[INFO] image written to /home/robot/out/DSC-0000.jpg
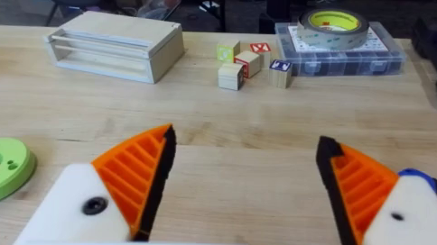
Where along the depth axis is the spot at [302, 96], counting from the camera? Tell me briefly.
The depth is 47.4 cm.

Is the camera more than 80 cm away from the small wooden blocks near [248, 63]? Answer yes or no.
no

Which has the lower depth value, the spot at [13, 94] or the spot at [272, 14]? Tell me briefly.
The spot at [13, 94], I think.

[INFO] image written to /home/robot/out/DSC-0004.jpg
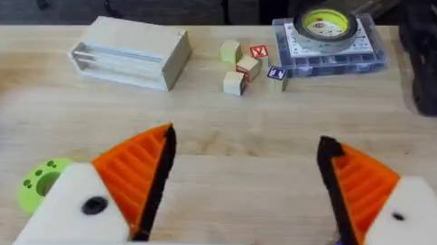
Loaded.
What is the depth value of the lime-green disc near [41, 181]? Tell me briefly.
About 49.5 cm from the camera.

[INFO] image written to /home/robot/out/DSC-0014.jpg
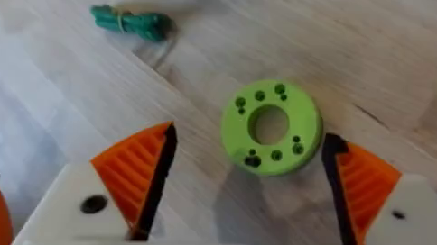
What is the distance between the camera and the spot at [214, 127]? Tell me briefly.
The spot at [214, 127] sits about 32.6 cm away.

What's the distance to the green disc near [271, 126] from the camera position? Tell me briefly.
Roughly 30.2 cm from the viewpoint.

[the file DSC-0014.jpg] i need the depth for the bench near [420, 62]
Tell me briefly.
Roughly 27.2 cm from the viewpoint.

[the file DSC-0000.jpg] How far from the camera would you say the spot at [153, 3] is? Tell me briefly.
Depth: 287.8 cm.

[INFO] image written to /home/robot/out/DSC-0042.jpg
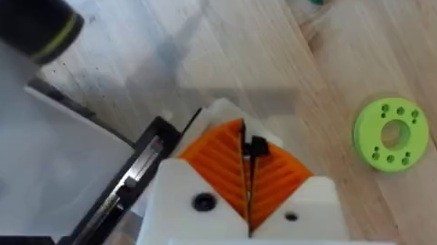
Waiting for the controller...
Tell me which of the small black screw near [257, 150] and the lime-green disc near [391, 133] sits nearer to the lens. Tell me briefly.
The small black screw is closer.

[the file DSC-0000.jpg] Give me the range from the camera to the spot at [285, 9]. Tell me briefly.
I'd say 146.5 cm.

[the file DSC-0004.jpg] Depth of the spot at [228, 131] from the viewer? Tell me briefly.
Roughly 53.4 cm.

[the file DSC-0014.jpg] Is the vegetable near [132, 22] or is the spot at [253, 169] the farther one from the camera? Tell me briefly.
The vegetable near [132, 22], I'd say.

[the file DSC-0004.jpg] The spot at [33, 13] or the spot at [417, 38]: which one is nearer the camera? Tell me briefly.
The spot at [417, 38] is closer to the camera.

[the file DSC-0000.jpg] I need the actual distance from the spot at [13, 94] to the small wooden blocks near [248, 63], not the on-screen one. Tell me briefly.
Around 34.9 cm, point to point.

